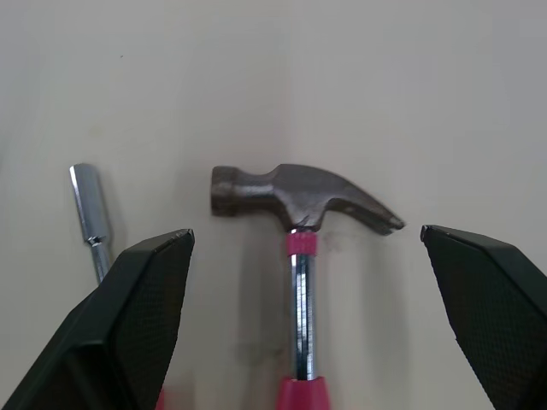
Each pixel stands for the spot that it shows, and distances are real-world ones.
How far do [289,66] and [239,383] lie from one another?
139 mm

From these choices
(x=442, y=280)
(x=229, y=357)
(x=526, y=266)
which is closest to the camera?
(x=526, y=266)

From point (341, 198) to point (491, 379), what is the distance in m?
0.073

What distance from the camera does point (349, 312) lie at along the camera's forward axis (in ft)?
0.433

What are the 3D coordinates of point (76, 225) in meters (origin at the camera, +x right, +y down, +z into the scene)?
(-0.081, 0.007, 0.135)

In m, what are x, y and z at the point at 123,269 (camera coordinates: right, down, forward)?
(-0.031, 0.013, 0.068)

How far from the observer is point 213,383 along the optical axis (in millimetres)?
116

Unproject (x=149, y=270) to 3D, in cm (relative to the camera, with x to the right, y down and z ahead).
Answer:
(-2.6, 1.3, 6.9)

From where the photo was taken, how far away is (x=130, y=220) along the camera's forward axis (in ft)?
0.442

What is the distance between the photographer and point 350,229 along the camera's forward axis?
14.0cm

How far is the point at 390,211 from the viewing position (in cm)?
13.3

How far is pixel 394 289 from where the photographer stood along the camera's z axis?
135 mm

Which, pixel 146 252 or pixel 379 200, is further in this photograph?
pixel 379 200

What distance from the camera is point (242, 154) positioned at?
0.147 m

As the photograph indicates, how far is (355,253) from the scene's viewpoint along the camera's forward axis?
0.455 feet

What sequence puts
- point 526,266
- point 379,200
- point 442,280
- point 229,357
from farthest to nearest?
point 379,200
point 229,357
point 442,280
point 526,266

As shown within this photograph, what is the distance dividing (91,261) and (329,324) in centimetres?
9.7

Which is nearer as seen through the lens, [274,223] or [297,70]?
[274,223]

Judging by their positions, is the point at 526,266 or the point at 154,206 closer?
the point at 526,266

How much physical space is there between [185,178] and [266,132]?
42mm

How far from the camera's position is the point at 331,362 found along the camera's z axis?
0.125 metres

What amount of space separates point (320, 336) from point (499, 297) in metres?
0.074

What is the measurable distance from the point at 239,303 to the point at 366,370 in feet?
0.178
